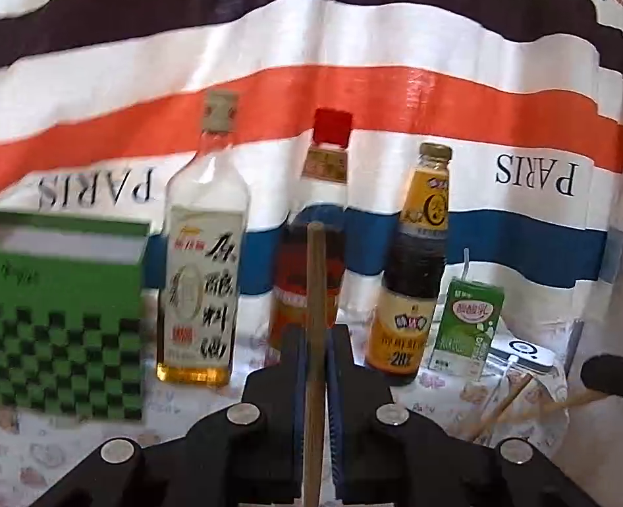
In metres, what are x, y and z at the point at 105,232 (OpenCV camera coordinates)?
(-0.190, -0.018, 0.339)

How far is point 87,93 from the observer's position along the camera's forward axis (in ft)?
0.907

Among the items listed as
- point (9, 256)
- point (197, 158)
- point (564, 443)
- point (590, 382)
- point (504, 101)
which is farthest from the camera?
point (564, 443)

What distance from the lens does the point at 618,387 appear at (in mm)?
152

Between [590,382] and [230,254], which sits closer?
[590,382]

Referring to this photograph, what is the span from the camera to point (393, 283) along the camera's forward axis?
1.259 ft

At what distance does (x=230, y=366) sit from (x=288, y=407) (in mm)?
286

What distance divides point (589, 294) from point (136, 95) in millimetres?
557

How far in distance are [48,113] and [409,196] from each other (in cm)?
33.1

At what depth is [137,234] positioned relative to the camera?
33.8 centimetres

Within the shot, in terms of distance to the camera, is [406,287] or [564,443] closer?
[406,287]

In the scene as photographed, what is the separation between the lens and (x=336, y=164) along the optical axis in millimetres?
340

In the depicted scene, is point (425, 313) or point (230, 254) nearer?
point (230, 254)

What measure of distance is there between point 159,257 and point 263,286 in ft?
0.329

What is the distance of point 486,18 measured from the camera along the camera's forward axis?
0.354m

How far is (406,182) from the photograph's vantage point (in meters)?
0.376

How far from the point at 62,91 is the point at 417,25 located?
31.9cm

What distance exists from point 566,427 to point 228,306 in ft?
1.561

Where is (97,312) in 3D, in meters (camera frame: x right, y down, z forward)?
(-0.145, 0.042, 0.245)

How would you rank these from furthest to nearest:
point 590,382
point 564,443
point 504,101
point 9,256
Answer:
point 564,443 → point 504,101 → point 9,256 → point 590,382

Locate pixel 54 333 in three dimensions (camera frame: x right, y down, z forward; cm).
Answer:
(-17.8, 5.8, 23.8)

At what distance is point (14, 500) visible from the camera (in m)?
0.270

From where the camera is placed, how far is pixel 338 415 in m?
0.085
